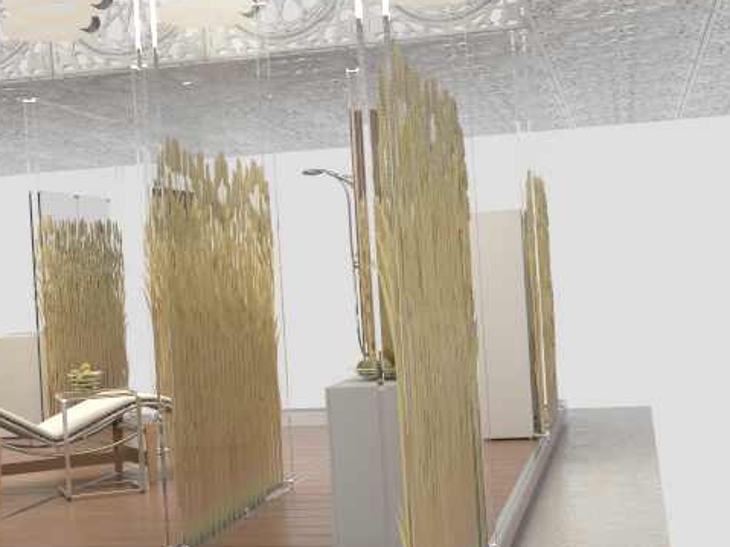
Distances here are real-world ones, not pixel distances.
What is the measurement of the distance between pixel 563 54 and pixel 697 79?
8.69ft

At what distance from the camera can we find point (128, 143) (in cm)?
1540

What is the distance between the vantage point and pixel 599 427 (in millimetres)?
10538

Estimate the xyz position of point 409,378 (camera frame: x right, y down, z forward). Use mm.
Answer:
(113, 270, 3476)

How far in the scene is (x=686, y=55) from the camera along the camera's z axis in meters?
11.5

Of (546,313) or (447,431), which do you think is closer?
(447,431)

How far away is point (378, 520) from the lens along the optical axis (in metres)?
4.50

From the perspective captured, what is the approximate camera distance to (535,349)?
890cm

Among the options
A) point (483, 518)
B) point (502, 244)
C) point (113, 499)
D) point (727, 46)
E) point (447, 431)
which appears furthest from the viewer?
point (727, 46)

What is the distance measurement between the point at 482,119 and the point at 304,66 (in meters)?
4.94

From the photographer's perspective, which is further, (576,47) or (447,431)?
(576,47)

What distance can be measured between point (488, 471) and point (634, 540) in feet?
4.56

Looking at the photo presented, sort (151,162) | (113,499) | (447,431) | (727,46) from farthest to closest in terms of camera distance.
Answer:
(727,46)
(113,499)
(151,162)
(447,431)

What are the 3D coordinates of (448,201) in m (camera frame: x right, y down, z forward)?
(0.27, -0.23, 4.43)

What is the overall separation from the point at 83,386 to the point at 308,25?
3849mm

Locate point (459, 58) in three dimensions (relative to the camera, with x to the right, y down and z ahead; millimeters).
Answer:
(345, -787, 4977)

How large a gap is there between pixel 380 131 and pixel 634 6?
6.05 meters

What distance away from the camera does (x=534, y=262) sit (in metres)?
8.64

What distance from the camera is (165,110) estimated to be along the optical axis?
5.51 m

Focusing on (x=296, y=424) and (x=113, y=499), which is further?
(x=296, y=424)

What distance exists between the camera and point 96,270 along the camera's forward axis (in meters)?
11.2

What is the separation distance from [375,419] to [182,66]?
2.04 meters

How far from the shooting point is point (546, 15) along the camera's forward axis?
9.24m
